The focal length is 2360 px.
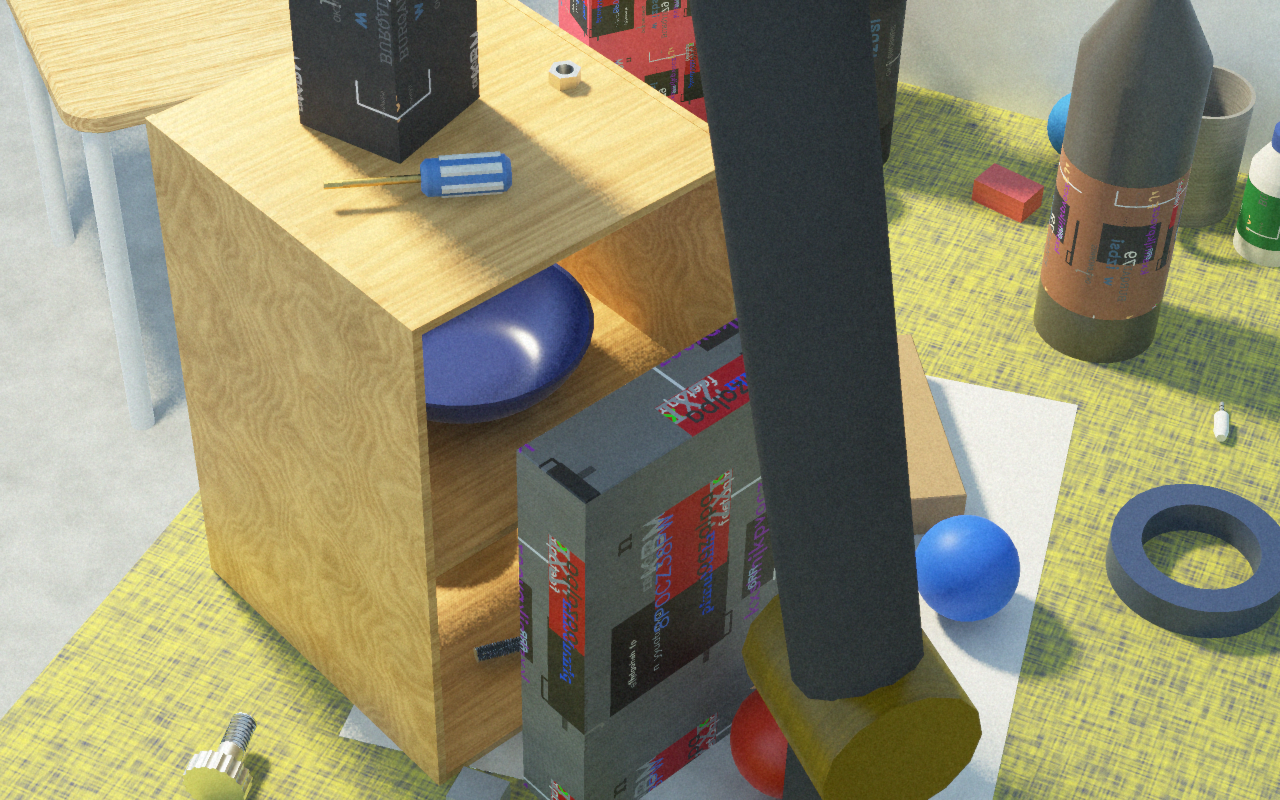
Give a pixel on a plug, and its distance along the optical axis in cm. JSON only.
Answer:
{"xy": [1221, 423], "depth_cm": 162.1}

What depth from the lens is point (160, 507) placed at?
2719 mm

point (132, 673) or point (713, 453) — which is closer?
point (713, 453)

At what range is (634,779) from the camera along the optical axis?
4.480 feet

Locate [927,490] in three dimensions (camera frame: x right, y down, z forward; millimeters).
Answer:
(186, 59, 1532)

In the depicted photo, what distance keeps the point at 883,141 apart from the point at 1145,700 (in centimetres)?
55.9

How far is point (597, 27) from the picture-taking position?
1.754 m

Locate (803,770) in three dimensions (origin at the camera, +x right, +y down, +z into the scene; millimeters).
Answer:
(84, 191, 1215)

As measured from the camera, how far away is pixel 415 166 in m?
1.253

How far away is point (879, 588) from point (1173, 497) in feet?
1.668

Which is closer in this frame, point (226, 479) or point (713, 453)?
point (713, 453)

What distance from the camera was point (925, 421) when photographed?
5.188ft

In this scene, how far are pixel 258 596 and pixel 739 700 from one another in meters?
0.310

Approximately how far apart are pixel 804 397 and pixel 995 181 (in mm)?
846

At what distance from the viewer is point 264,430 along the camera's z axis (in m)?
1.348

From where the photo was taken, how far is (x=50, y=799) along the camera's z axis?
1.375 m

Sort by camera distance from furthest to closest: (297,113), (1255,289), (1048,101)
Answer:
(1048,101), (1255,289), (297,113)

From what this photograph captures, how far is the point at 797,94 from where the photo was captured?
2.903 feet

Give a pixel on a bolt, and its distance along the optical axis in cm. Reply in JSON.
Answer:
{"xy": [223, 765], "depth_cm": 135.1}
